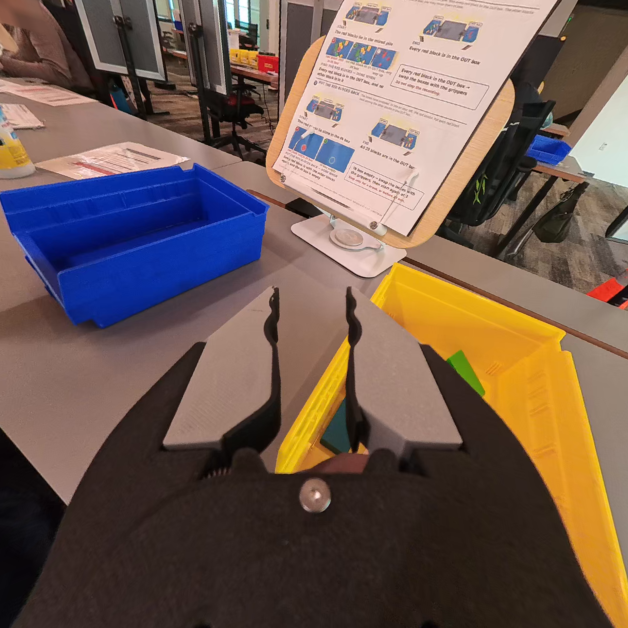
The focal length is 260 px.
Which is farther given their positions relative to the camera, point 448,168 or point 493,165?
point 493,165

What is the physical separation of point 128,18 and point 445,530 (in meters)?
1.571

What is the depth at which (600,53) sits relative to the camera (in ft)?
14.998

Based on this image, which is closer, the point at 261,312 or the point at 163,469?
the point at 163,469

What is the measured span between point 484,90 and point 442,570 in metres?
0.472

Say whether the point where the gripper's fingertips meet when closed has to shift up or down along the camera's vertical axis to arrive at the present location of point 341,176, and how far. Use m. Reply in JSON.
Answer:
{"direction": "up", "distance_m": 0.208}

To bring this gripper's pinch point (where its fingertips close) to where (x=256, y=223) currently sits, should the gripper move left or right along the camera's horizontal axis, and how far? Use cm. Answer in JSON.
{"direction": "left", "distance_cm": 9.2}

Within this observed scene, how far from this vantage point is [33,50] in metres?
1.249

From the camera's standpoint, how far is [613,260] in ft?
8.236

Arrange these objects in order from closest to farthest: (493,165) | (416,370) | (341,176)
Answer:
(416,370)
(341,176)
(493,165)

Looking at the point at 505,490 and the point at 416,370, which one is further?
the point at 416,370

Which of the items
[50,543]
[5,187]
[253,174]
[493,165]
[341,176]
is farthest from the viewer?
[493,165]

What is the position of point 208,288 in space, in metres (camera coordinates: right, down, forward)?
(-0.168, -0.040, 0.419)

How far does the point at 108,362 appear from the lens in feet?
1.019

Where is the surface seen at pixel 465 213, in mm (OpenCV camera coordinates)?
(925, -615, 1611)

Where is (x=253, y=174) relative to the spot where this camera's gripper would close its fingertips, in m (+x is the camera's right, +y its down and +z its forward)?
(-0.175, -0.395, 0.618)

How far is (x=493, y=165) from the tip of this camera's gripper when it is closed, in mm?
1780

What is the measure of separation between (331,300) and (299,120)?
31.3cm

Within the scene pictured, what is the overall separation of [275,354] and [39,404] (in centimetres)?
33.1

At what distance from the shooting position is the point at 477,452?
0.061 m

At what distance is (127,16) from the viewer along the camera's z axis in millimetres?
938

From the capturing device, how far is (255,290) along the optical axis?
43.2 cm

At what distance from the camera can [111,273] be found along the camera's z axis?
29.8 cm

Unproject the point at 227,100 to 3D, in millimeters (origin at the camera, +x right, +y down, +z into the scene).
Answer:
(-810, -2009, 2476)

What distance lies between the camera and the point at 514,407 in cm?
31.0

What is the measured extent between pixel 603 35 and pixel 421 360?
26.658 ft

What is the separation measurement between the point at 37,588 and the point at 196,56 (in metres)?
1.322
